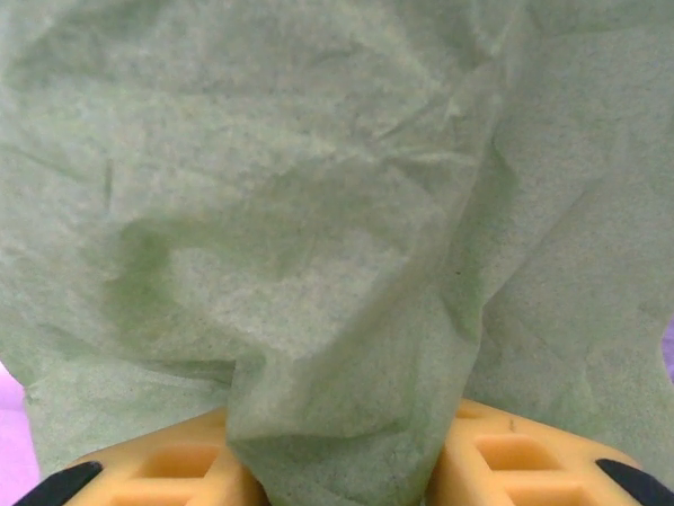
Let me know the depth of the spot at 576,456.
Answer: 6.3 centimeters.
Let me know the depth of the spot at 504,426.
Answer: 7.3 centimeters.
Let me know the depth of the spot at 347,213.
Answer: 6.1 centimeters.
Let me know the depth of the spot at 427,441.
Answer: 6.8 centimeters.
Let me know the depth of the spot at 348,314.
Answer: 6.2 centimeters.
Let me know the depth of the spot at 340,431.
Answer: 6.4 centimeters.
